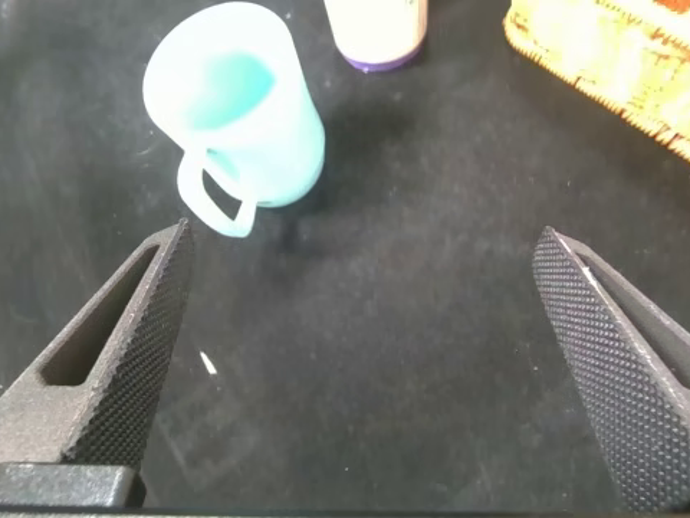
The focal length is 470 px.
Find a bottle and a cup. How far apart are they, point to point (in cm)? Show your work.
Bottle: pixel (378, 26), depth ≈ 28.4 cm
Cup: pixel (227, 101), depth ≈ 25.4 cm
Difference across the image ≈ 10.3 cm
Depth difference = 28.4 − 25.4 = 3.0 cm
Straight-line distance = √(difference across the image² + depth difference²) = √(10.3² + 3.0²) = 10.7 cm
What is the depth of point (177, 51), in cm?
23.8
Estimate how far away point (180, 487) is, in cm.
25.9
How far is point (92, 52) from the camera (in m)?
0.391
